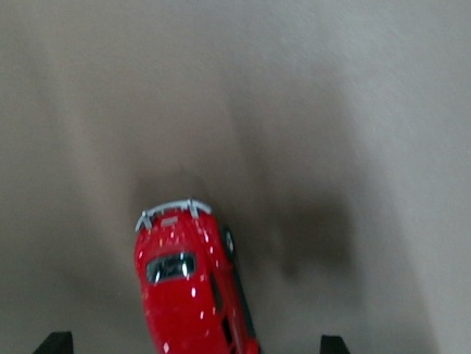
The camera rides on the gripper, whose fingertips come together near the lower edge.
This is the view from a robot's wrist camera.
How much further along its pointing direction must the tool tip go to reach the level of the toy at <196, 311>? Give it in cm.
2.4 cm from the fingertips.
